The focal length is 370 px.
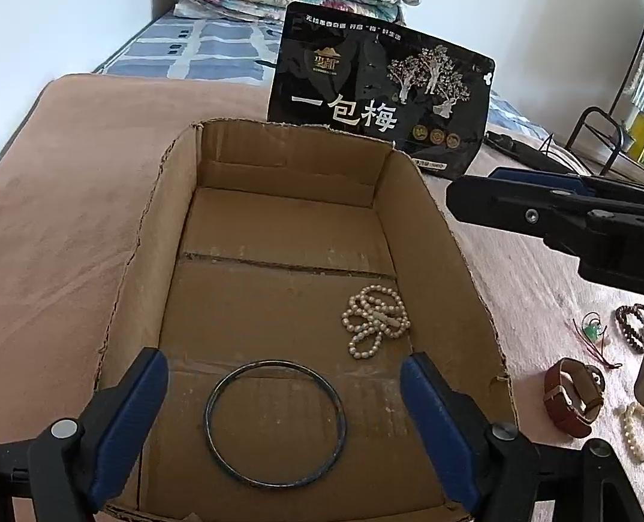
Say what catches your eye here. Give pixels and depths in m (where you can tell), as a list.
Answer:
- open brown cardboard box (465,264): 0.203 m
- thin dark metal bangle (274,425)
- brown leather-strap watch (573,398)

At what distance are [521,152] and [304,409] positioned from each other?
0.539 metres

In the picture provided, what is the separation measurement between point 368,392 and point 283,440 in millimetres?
56

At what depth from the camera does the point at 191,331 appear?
0.199m

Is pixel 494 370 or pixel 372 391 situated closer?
pixel 494 370

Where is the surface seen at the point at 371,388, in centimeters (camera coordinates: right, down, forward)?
(2.9, 7.2, 20.0)

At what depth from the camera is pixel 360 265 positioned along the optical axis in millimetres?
266

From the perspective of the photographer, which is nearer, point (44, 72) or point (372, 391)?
point (372, 391)

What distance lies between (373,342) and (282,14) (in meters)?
1.031

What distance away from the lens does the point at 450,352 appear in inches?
7.78

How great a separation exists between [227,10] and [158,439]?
106.1 cm

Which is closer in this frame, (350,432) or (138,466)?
(138,466)

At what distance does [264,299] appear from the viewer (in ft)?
0.745

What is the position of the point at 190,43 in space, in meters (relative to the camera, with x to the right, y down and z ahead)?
(-0.266, -0.462, 0.650)

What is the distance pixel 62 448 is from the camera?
56 millimetres

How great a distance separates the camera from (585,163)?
179.7cm

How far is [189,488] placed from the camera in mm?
139

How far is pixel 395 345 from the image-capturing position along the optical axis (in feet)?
0.745
